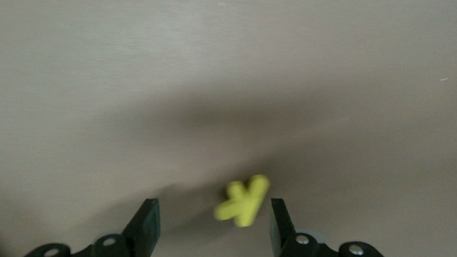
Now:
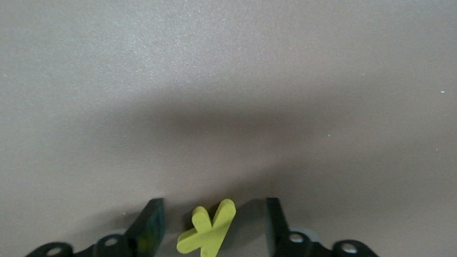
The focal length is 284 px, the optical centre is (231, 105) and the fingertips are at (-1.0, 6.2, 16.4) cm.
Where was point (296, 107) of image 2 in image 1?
[315, 95]
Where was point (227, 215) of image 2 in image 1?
[260, 188]
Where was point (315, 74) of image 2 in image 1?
[333, 66]
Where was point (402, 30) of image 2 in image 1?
[408, 26]
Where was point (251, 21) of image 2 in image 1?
[278, 22]
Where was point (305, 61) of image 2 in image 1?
[324, 55]
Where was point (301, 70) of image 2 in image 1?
[321, 63]
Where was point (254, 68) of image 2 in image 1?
[281, 61]
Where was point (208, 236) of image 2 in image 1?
[244, 206]
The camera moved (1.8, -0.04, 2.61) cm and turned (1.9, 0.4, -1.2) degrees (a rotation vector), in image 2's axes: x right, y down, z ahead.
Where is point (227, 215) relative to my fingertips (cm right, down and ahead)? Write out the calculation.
In image 1: (260, 188)
Lens distortion: small
With the camera's turn undone = (260, 188) rotated by (-1.9, -0.4, 1.2) degrees = (256, 199)
Disparity in x = 256 − 227 = 29 px
Pixels from centre = 256 − 231 = 25 px
Depth = (focal length × move right − pixels from centre × move ahead) ÷ disparity = (284 × 1.8 − 25 × 2.61) ÷ 29 = (511.2 − 65.25) ÷ 29 = 445.95 ÷ 29 = 15.4 cm
Right of the camera = (x − centre x) × depth ÷ focal length = (227 − 231) × 15.4 ÷ 284 = -0.2 cm
Down from the camera = (y − centre y) × depth ÷ focal length = (215 − 105) × 15.4 ÷ 284 = 6.0 cm
Offset = (right, down, depth) − fingertips = (-0.2, 6.0, 15.4) − (-1.0, 6.2, 16.4) = (0.8, -0.2, -1.0) cm
If I closed now, would that point be between the fingertips? yes
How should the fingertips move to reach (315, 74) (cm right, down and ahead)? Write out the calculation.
In image 1: (333, 66)
Lens distortion: small
With the camera's turn undone = (333, 66) rotated by (-1.9, -0.4, 1.2) degrees = (331, 78)
Disparity in x = 331 − 315 = 16 px
Pixels from centre = 331 − 231 = 100 px
Depth = (focal length × move right − pixels from centre × move ahead) ÷ disparity = (284 × 1.8 − 100 × 2.61) ÷ 16 = (511.2 − 261) ÷ 16 = 250.2 ÷ 16 = 15.6 cm
Right of the camera = (x − centre x) × depth ÷ focal length = (315 − 231) × 15.6 ÷ 284 = 4.6 cm
Down from the camera = (y − centre y) × depth ÷ focal length = (74 − 105) × 15.6 ÷ 284 = -1.7 cm
Offset = (right, down, depth) − fingertips = (4.6, -1.7, 15.6) − (-1.0, 6.2, 16.4) = (5.6, -7.9, -0.8) cm
If I closed now, would that point be between the fingertips? no
